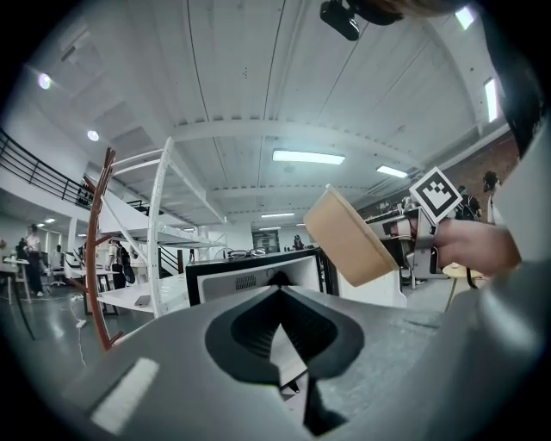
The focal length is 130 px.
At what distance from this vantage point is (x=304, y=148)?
207.4 cm

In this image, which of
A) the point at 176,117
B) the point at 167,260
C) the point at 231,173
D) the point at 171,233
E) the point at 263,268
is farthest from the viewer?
the point at 167,260

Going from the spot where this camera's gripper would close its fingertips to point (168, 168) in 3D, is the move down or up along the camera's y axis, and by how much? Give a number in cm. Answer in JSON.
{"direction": "up", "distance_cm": 39.7}

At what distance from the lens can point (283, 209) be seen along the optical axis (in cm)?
458.6

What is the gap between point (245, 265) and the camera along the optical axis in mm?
298

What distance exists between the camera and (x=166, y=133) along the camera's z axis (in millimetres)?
1114

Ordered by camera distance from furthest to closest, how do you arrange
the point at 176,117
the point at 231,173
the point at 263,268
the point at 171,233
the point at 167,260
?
1. the point at 167,260
2. the point at 231,173
3. the point at 176,117
4. the point at 171,233
5. the point at 263,268

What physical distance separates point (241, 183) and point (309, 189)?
1.895m

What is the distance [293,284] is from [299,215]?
13.804 ft

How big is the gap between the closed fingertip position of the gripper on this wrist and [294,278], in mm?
449

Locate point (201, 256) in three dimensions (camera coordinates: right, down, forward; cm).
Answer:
(-136.1, 64.5, 215.2)

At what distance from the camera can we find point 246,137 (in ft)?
5.583

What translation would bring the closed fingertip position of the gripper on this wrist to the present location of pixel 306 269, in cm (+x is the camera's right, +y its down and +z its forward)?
(10.5, 12.9, 35.8)

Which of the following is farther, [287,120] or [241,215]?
[241,215]

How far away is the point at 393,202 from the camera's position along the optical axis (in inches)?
134.11

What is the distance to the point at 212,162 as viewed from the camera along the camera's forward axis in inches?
82.46

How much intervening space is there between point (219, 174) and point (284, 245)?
3197 mm

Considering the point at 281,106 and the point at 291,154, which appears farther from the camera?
the point at 291,154

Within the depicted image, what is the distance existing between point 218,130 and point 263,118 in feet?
1.943

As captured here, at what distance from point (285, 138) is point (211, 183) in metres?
1.960

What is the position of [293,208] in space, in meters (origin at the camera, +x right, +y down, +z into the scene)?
(0.615, -0.446, 4.691)

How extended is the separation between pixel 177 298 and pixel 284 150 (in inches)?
74.46

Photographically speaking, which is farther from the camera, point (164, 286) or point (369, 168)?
point (369, 168)

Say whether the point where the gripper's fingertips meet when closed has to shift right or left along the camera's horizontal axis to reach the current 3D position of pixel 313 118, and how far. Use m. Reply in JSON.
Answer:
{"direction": "right", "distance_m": 0.502}

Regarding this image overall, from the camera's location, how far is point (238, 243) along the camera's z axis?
4.455m

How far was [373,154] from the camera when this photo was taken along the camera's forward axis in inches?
87.14

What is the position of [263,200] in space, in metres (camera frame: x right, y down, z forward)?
(-0.410, -0.646, 3.978)
